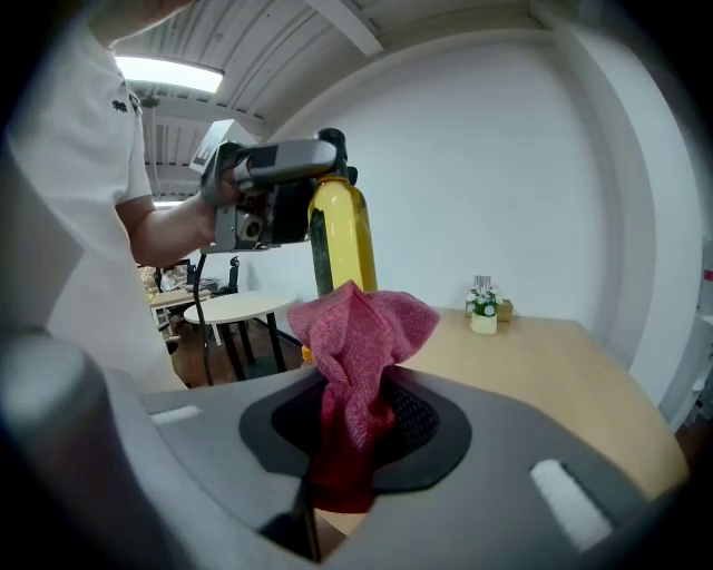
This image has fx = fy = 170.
Depth of the bunched pink cloth at (362, 341) from the viewer? Answer in a sentence.

Along the camera's viewing axis, the bunched pink cloth at (362, 341) is 3.5 inches out.

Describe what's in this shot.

A gripper holds a bunched pink cloth while a person in a white shirt holds another device by a yellow bottle, with a wooden table and white wall behind.

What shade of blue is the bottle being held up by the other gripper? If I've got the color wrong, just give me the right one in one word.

Yellow

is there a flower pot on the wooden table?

Yes, there is.

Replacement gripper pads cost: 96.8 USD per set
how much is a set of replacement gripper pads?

96.8 USD

